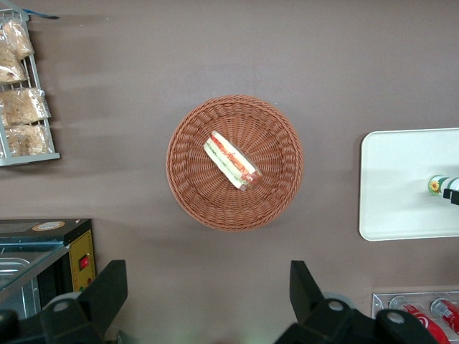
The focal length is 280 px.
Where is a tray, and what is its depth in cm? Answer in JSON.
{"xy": [401, 179], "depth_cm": 63.6}
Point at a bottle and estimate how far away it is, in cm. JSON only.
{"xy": [438, 185], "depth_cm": 60.6}
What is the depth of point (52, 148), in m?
0.595
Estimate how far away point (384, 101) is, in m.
0.608
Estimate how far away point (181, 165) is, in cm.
58.6
